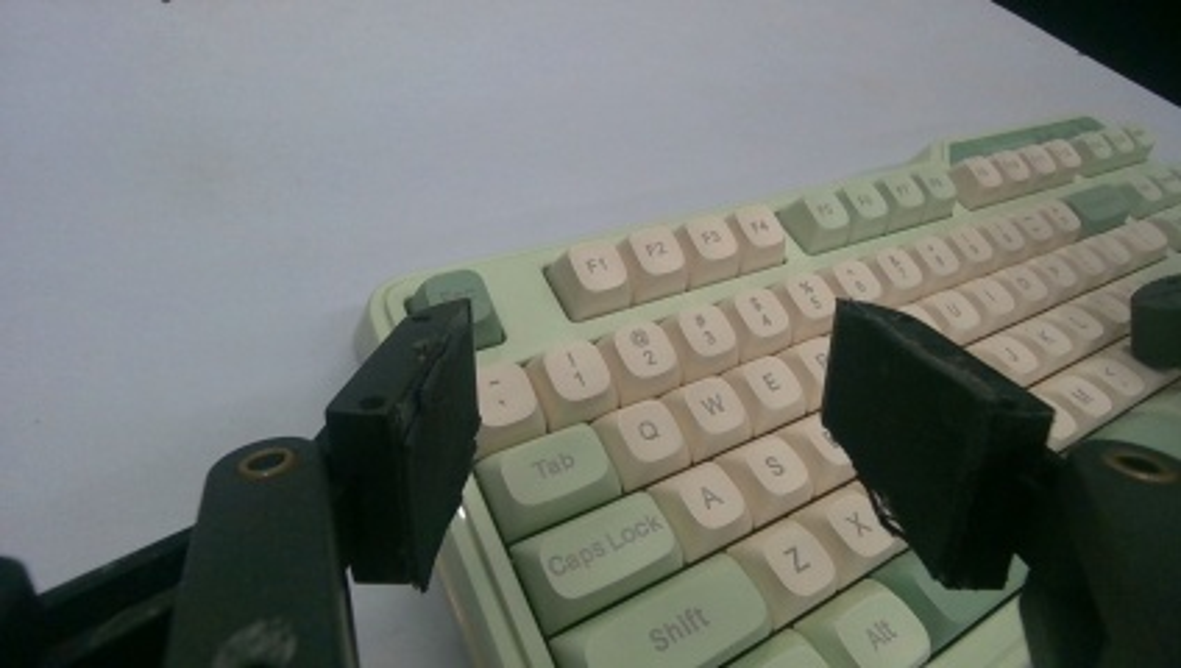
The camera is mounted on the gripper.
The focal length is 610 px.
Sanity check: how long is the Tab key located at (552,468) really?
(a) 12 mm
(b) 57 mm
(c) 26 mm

(c)

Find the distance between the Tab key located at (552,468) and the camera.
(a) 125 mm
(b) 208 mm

(a)

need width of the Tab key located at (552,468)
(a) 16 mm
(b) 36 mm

(a)

